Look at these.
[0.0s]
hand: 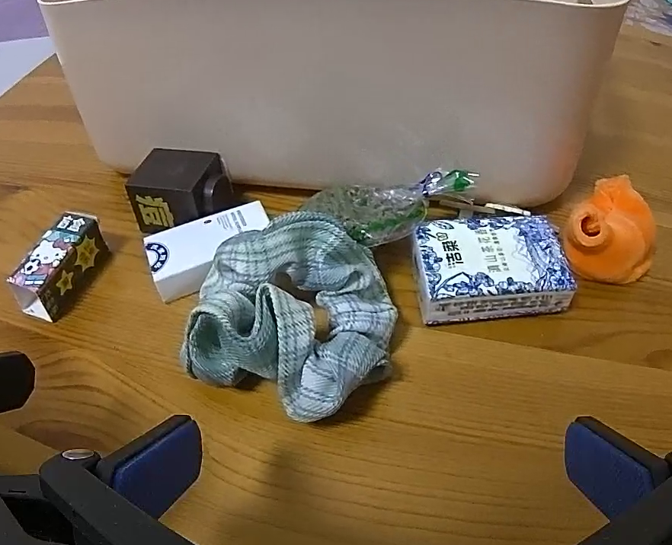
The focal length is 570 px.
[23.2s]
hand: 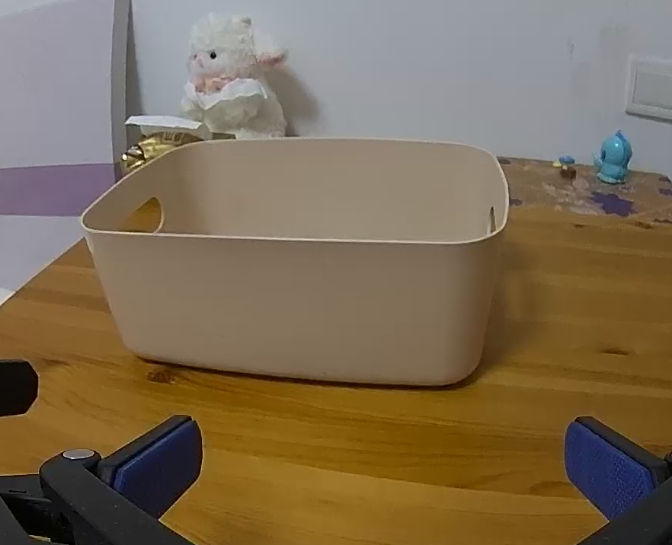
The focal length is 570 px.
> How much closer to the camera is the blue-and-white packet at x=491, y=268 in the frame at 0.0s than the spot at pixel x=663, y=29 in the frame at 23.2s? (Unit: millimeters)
430 millimetres
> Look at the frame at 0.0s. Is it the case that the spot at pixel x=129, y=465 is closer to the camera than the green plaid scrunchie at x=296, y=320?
Yes
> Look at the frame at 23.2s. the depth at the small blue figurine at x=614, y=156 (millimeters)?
Roughly 691 millimetres
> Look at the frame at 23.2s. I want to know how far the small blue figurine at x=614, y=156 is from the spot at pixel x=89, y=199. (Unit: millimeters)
Roughly 824 millimetres
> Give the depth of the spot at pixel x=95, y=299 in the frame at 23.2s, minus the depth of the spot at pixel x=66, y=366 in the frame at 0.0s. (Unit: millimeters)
285 millimetres
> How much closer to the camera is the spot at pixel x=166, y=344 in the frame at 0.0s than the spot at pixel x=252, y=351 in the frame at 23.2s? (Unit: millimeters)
144 millimetres
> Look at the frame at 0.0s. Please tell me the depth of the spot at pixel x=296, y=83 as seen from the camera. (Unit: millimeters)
Roughly 237 millimetres
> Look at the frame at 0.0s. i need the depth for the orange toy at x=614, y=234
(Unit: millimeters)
Roughly 232 millimetres
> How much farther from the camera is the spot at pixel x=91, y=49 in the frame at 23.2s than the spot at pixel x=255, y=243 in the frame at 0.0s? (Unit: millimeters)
615 millimetres
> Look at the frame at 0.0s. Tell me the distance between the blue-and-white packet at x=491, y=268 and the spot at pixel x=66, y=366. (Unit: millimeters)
Roughly 186 millimetres
